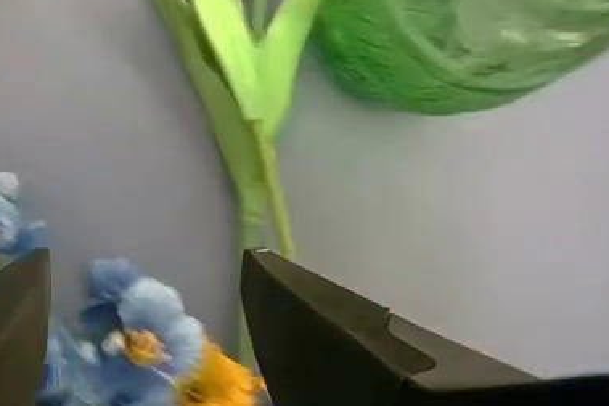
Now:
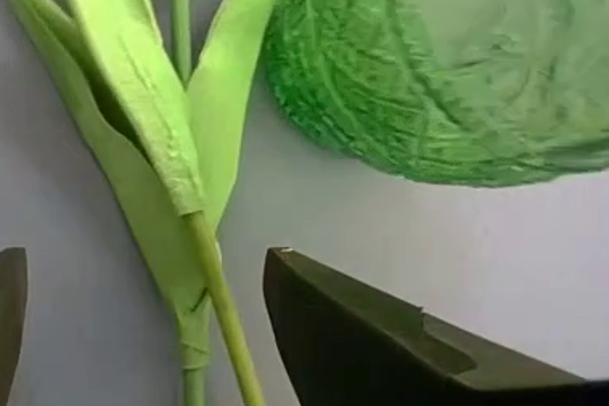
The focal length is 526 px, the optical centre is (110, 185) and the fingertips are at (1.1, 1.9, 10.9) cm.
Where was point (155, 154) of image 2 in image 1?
[233, 84]
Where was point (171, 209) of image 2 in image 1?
[240, 117]
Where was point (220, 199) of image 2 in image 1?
[275, 114]
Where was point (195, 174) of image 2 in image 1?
[256, 96]
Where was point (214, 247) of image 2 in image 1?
[267, 147]
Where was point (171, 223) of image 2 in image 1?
[239, 127]
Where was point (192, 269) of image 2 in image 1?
[251, 158]
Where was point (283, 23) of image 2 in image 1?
[325, 7]
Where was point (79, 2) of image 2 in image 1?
out of view
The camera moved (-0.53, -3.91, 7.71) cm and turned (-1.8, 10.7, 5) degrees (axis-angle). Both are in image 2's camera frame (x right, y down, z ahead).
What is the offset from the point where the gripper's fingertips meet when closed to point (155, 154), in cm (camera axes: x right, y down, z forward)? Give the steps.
Same point in image 1: (233, 84)
Lens distortion: small
With the camera's turn undone = (233, 84) rotated by (1.8, -10.7, -5) degrees = (123, 63)
Shift in y = 63 − 154 = -91 px
Pixels from centre = 63 − 185 = -122 px
Depth = (focal length × move down − pixels from centre × move ahead) / shift = (526 × (-3.91) − (-122) × 7.71) / (-91) = (-2056.66 − (-940.62)) / (-91) = -1116.04 / (-91) = 12.3 cm
Right of the camera = (x − centre x) × depth / focal length = (155 − 110) × 12.3 / 526 = 1.1 cm
Down from the camera = (y − centre y) × depth / focal length = (154 − 185) × 12.3 / 526 = -0.7 cm
From the fingertips = (right, down, depth) − fingertips = (1.1, -0.7, 12.3) − (1.1, 1.9, 10.9) = (0.0, -2.6, 1.4) cm
Between the fingers? no
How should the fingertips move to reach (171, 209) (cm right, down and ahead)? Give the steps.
Same point in image 1: (240, 117)
Lens distortion: small
With the camera's turn undone = (240, 117) rotated by (1.8, -10.7, -5) degrees = (133, 96)
Shift in y = 96 − 209 = -113 px
Pixels from centre = 96 − 185 = -89 px
Depth = (focal length × move down − pixels from centre × move ahead) / shift = (526 × (-3.91) − (-89) × 7.71) / (-113) = (-2056.66 − (-686.19)) / (-113) = -1370.47 / (-113) = 12.1 cm
Right of the camera = (x − centre x) × depth / focal length = (171 − 110) × 12.1 / 526 = 1.4 cm
Down from the camera = (y − centre y) × depth / focal length = (209 − 185) × 12.1 / 526 = 0.6 cm
From the fingertips = (right, down, depth) − fingertips = (1.4, 0.6, 12.1) − (1.1, 1.9, 10.9) = (0.3, -1.3, 1.2) cm
Between the fingers? no
